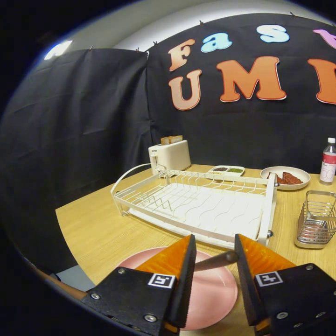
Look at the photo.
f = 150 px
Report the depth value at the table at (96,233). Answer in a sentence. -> It's roughly 13.2 inches from the lens.
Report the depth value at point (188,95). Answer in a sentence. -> It's roughly 33.2 inches from the lens.
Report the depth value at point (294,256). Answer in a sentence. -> It's roughly 5.7 inches from the lens.
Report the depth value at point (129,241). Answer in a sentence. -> It's roughly 11.5 inches from the lens.
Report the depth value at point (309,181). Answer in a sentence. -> It's roughly 13.5 inches from the lens.
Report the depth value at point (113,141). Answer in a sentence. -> It's roughly 40.0 inches from the lens.
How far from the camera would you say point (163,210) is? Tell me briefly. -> Estimated at 15.7 inches.
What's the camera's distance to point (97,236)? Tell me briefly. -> About 12.7 inches.
